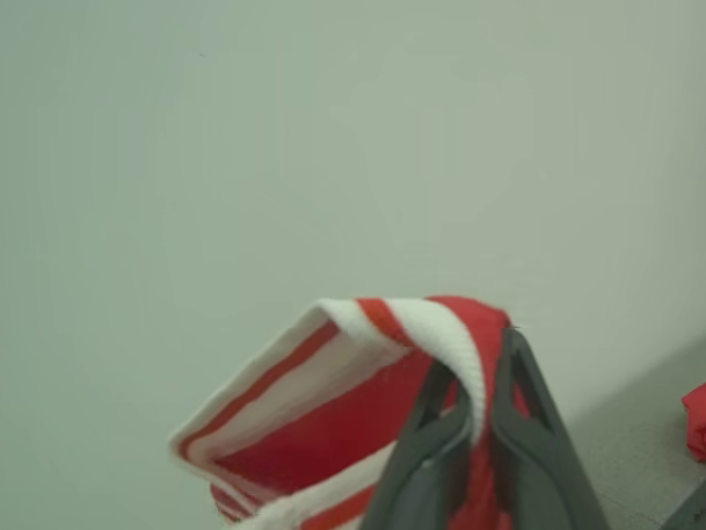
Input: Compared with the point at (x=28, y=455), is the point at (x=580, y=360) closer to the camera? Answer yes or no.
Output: No
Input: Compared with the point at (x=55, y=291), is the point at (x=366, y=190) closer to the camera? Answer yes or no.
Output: No
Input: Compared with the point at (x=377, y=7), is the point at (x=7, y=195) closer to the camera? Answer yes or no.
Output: Yes
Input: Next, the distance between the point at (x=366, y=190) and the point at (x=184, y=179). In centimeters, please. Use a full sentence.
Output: The Euclidean distance from the point at (x=366, y=190) to the point at (x=184, y=179) measures 16.6 cm.
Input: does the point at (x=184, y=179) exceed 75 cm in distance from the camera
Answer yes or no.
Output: No
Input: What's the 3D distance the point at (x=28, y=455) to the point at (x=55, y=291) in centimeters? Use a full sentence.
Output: The 3D distance between the point at (x=28, y=455) and the point at (x=55, y=291) comes to 12.5 cm.
